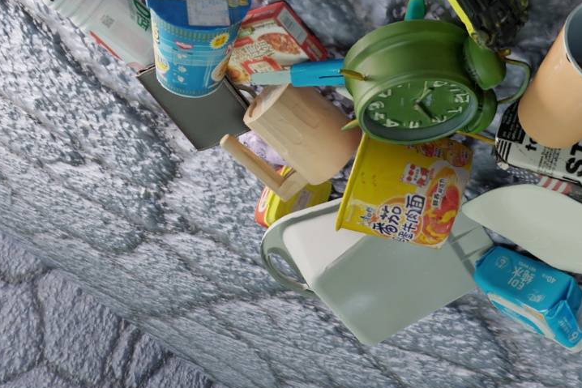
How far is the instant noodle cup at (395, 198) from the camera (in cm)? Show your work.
Endpoints: (349, 176), (462, 197)
Physical size ≈ 11.7 cm
Size in the image = √((462 - 349)² + (197 - 176)²) = 115 px
Focal length ≈ 740 px
Depth = focal length × physical size / size in the image = 740 × 11.7 / 115 = 75.3 cm
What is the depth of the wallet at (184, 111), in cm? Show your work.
Endpoints: (152, 67), (218, 145)
Physical size ≈ 11.4 cm
Size in the image = √((218 - 152)² + (145 - 67)²) = 102 px
Depth = focal length × physical size / size in the image = 740 × 11.4 / 102 = 82.7 cm
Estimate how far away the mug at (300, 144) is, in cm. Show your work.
Endpoints: (253, 100), (337, 173)
Physical size ≈ 12.2 cm
Size in the image = √((337 - 253)² + (173 - 100)²) = 111 px
Depth = focal length × physical size / size in the image = 740 × 12.2 / 111 = 81.3 cm
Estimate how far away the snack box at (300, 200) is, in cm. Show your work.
Endpoints: (254, 217), (331, 184)
Physical size ≈ 11.1 cm
Size in the image = √((331 - 254)² + (217 - 184)²) = 84 px
Depth = focal length × physical size / size in the image = 740 × 11.1 / 84 = 97.8 cm
